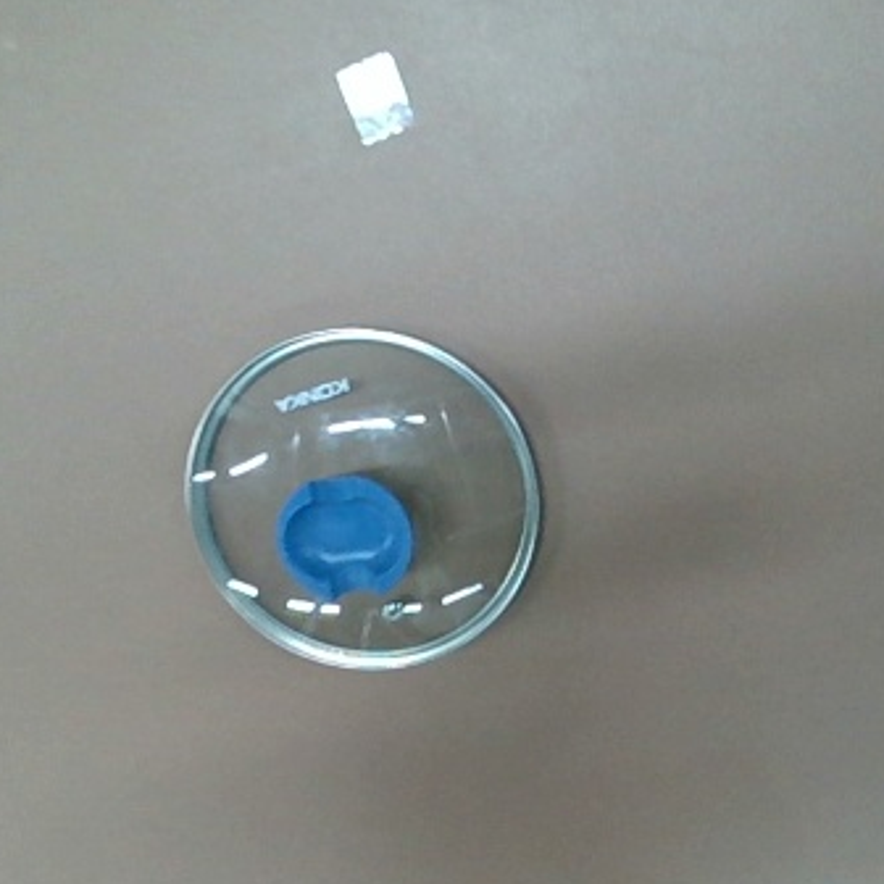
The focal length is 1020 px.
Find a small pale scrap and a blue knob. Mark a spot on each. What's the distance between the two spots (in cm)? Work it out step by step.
Small pale scrap: at (377, 101), depth ≈ 43.0 cm
Blue knob: at (343, 530), depth ≈ 45.0 cm
Offset across the image ≈ 18.2 cm
Depth offset = 45.0 − 43.0 = 2.0 cm
Distance = √(offset across the image² + depth offset²) = √(18.2² + 2.0²) = 18.3 cm
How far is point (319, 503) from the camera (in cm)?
44.5
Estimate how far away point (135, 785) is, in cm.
57.0
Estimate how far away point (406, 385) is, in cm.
47.1
